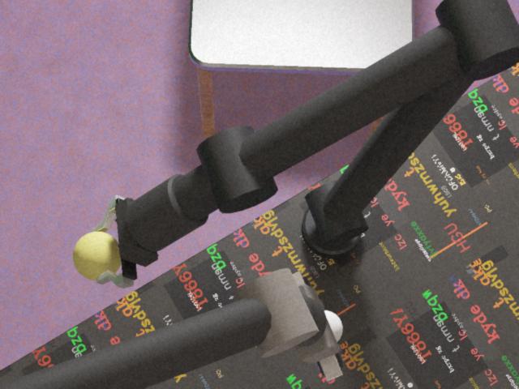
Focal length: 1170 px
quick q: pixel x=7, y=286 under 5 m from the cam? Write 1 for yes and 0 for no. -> 1
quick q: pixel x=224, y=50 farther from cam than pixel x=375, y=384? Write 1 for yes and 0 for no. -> 1
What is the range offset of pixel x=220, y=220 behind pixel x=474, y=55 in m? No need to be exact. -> About 1.6 m further away.
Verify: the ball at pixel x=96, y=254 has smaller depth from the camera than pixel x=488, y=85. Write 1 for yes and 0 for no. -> 1
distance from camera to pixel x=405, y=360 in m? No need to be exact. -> About 1.6 m.
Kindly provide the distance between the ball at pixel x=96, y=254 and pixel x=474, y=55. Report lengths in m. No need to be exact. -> It's about 0.5 m.
